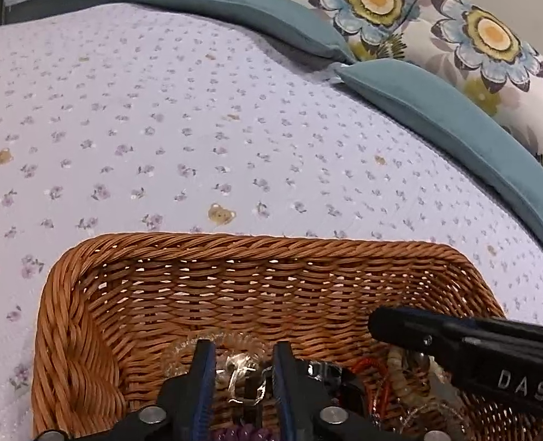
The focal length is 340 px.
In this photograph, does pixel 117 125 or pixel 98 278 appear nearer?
pixel 98 278

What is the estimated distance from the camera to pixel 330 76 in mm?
684

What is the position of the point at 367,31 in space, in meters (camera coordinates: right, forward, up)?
(0.258, 0.770, 0.506)

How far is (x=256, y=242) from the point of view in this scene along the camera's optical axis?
175 millimetres

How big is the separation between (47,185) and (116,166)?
63mm

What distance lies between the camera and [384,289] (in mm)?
221

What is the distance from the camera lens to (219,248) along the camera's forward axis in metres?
0.16

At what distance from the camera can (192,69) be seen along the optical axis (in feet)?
1.68

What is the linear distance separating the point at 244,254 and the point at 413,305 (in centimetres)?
15.9

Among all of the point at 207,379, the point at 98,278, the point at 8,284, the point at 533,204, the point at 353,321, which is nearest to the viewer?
the point at 207,379

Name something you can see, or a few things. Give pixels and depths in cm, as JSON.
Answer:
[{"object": "blue pillows", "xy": [445, 119], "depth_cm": 59.1}, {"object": "quilt", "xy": [90, 135], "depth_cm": 28.8}]

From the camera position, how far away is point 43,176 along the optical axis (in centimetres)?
23.1

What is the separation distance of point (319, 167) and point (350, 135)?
13.1 cm

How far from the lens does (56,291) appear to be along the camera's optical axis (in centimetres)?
11.2

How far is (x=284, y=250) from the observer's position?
0.18m

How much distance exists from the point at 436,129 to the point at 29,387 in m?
0.70

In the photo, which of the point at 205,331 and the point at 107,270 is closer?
the point at 107,270

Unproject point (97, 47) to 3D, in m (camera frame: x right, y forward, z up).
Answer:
(-0.289, 0.472, 0.310)
